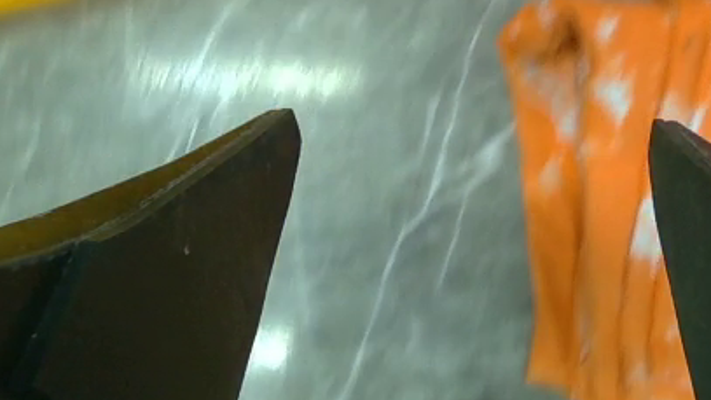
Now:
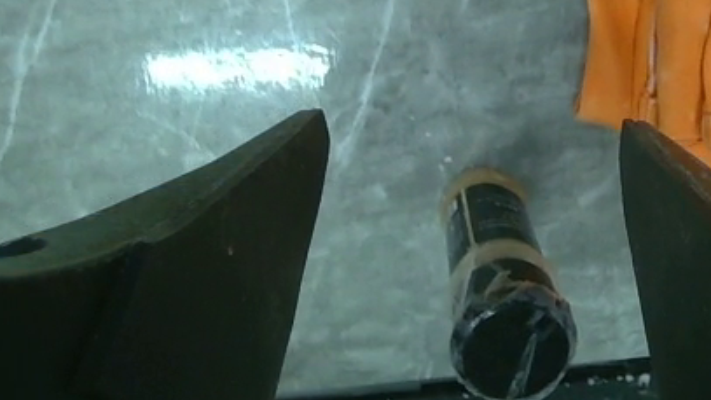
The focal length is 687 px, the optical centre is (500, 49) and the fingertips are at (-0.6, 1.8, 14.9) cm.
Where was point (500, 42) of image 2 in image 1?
[466, 317]
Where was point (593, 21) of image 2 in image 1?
[537, 298]
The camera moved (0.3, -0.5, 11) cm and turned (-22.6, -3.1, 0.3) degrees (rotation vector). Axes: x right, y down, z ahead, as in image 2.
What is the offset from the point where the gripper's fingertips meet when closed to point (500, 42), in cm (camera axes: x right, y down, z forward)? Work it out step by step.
Same point in image 1: (466, 317)
Lens distortion: small
With the camera's turn undone = (466, 317) rotated by (22.6, 3.1, -0.3) degrees = (505, 33)
Disparity in y = 33 - 42 = -9 px, too small to triangulate
Depth by eye ≈ 30.1 cm
Right of the camera = (x - centre x) * depth / focal length = (500 - 500) * 30.1 / 687 = 0.0 cm
Down from the camera = (y - centre y) * depth / focal length = (42 - 49) * 30.1 / 687 = -0.3 cm
From the fingertips = (right, down, depth) - fingertips = (0.0, -0.3, 30.1) - (-0.6, 1.8, 14.9) = (0.6, -2.1, 15.2) cm
Would the fingertips close on that exact spot? no
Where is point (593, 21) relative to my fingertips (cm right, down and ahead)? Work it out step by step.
Same point in image 1: (537, 298)
Lens distortion: small
With the camera's turn undone = (537, 298) rotated by (22.6, 3.1, -0.3) degrees = (572, 17)
Disparity in x = 572 - 593 = -21 px
Pixels from centre = 572 - 500 = 72 px
Depth = (focal length * move right - pixels from centre * move ahead) / disparity = (687 * 0.3 - 72 * 11) / (-21) = (206.1 - 792) / (-21) = -585.9 / (-21) = 27.9 cm
Right of the camera = (x - centre x) * depth / focal length = (593 - 500) * 27.9 / 687 = 3.8 cm
Down from the camera = (y - centre y) * depth / focal length = (21 - 49) * 27.9 / 687 = -1.1 cm
From the fingertips = (right, down, depth) - fingertips = (3.8, -1.1, 27.9) - (-0.6, 1.8, 14.9) = (4.4, -2.9, 13.0) cm
Would the fingertips close on that exact spot? no
